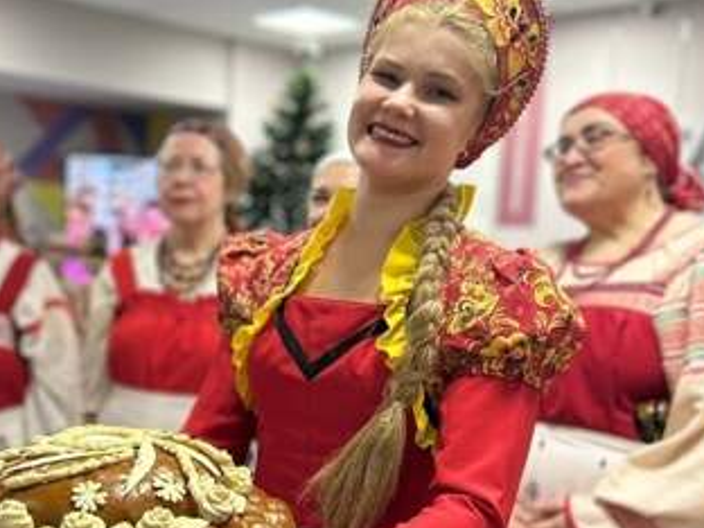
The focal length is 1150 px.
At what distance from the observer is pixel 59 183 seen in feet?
34.1

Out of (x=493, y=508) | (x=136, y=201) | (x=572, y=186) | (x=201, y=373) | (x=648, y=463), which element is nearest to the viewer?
(x=493, y=508)

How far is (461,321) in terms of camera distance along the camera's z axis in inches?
49.3

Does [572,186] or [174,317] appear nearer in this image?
[572,186]

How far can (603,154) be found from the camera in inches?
92.0

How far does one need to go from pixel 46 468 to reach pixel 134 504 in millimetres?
96

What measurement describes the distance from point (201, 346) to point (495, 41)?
5.74 feet

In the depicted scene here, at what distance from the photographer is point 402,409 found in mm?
1240

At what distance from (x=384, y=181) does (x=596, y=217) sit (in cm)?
109

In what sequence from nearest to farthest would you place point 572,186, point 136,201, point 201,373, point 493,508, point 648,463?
point 493,508
point 648,463
point 572,186
point 201,373
point 136,201

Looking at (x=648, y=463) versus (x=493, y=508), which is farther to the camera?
(x=648, y=463)

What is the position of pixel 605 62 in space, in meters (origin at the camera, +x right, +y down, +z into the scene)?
(1.75, -1.39, 8.29)

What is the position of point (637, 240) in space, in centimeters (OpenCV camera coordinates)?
(55, -4, 231)

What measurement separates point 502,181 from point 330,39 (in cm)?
194

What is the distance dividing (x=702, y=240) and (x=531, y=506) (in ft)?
1.94

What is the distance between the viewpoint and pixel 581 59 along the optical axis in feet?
27.6

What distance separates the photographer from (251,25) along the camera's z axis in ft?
30.0

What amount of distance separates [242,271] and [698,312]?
3.22 feet

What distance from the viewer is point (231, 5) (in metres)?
8.46

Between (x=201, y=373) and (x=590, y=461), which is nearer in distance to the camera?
(x=590, y=461)

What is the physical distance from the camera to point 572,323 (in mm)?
1285

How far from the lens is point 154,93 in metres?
9.29

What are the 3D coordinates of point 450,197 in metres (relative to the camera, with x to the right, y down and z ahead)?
(0.12, -0.08, 1.40)
